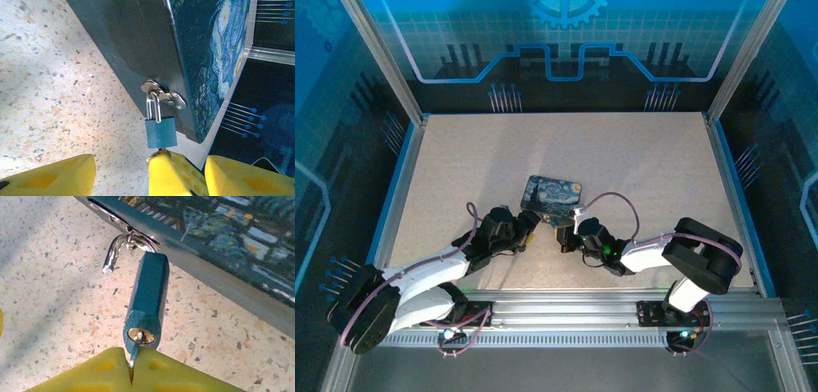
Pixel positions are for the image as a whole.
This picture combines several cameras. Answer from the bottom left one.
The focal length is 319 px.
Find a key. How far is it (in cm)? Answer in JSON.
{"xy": [133, 354], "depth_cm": 8.7}
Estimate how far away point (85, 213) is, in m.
0.224
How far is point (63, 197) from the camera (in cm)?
24.7
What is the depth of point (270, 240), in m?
0.067
